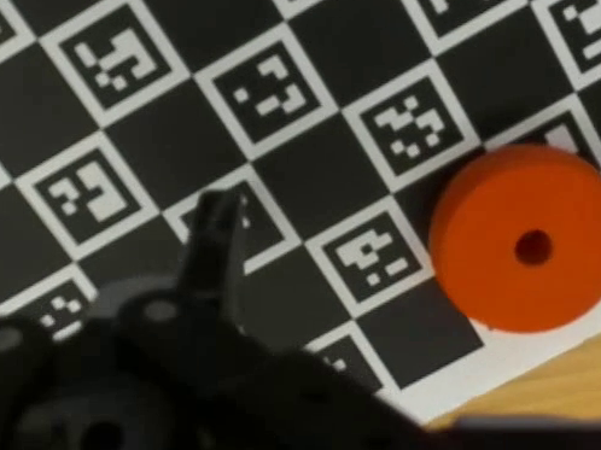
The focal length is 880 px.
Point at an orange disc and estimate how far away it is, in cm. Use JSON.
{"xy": [530, 238], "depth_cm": 17.0}
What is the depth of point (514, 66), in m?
0.165
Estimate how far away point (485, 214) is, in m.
0.163
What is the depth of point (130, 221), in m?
0.170
